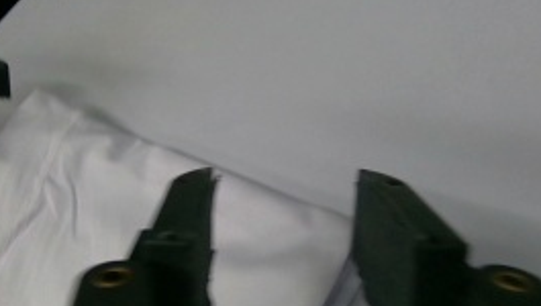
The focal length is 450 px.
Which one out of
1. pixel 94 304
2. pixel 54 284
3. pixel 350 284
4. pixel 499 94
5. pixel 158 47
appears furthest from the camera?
pixel 158 47

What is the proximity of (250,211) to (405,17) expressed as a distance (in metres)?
0.116

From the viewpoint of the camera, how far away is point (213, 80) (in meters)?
0.241

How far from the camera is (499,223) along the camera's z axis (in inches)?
5.32

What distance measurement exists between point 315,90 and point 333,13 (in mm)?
55

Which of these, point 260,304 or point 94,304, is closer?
point 94,304

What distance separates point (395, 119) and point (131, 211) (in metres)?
0.121

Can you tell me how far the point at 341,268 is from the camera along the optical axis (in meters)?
0.144

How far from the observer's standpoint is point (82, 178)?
21.8cm

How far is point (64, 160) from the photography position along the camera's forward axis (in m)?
0.219

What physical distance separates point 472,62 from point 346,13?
0.245 ft

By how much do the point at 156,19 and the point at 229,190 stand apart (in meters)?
0.185

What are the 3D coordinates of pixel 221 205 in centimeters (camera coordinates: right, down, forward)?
(-2.0, 2.1, 18.1)

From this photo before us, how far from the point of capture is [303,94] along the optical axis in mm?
205

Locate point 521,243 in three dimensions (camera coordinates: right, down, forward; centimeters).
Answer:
(7.1, 2.6, 12.9)

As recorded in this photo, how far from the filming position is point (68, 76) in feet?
1.055

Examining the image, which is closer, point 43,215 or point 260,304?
point 260,304

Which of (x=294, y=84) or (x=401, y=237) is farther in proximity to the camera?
(x=294, y=84)

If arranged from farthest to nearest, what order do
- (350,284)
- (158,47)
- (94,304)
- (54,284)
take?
(158,47), (54,284), (350,284), (94,304)

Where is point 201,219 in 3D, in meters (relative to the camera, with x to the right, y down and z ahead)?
(-0.013, 0.013, 0.083)

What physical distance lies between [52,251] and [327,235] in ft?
0.441

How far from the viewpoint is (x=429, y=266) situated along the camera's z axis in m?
0.071

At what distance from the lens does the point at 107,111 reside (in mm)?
267
